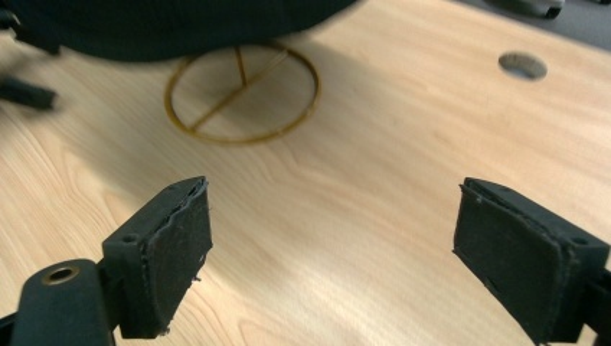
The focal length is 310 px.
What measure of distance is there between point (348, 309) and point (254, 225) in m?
0.088

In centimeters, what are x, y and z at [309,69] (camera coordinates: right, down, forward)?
(0.4, -11.1, 33.9)

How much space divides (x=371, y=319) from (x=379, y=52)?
0.282 m

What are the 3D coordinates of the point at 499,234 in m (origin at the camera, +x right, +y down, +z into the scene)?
(0.049, 0.016, 0.079)

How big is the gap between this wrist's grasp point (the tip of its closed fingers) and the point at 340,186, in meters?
0.144

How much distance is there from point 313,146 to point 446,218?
0.122 metres

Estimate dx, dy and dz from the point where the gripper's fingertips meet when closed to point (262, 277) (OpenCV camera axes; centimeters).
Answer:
(-3.7, 6.5, 10.1)

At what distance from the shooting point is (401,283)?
21.0 centimetres

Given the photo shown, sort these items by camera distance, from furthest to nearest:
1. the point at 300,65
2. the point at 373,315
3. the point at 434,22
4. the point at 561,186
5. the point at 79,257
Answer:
1. the point at 434,22
2. the point at 300,65
3. the point at 561,186
4. the point at 79,257
5. the point at 373,315

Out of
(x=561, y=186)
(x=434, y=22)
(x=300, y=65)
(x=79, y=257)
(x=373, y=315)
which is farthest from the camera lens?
(x=434, y=22)

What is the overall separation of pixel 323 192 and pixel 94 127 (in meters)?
0.228

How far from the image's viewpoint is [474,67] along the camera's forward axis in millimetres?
341

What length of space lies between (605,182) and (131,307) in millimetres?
346

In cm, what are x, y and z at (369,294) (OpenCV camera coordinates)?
(4.3, 8.1, 20.6)

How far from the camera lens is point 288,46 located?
361 millimetres

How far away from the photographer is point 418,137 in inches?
11.17

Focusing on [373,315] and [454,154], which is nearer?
[373,315]

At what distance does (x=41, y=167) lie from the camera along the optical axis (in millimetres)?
269

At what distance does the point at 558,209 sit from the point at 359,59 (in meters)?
0.233

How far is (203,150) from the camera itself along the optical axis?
278 millimetres

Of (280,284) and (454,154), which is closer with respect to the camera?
(280,284)

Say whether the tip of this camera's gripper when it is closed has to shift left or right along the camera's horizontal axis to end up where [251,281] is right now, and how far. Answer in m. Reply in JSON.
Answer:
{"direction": "left", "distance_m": 0.045}

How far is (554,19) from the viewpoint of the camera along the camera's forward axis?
1.529 meters

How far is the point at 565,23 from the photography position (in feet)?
4.941

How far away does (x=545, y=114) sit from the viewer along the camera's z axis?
11.88 inches

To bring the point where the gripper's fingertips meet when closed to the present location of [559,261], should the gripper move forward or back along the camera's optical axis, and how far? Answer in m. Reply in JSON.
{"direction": "back", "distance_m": 0.050}

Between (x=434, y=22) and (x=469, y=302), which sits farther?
(x=434, y=22)
